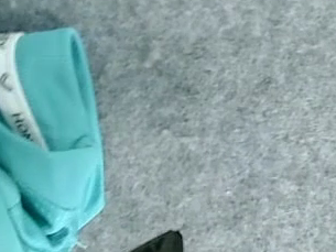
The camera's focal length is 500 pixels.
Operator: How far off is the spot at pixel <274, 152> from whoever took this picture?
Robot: around 19.8 centimeters
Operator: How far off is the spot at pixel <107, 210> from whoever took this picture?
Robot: around 20.1 centimeters
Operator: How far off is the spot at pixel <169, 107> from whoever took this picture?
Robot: around 19.7 centimeters
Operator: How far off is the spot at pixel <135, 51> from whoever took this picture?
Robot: around 19.6 centimeters
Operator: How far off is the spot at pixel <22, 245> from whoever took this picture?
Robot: around 16.5 centimeters
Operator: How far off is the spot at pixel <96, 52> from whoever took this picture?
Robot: around 19.6 centimeters
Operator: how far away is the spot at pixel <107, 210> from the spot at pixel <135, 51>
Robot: around 6.4 centimeters
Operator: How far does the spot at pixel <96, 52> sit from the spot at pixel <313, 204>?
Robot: around 10.5 centimeters
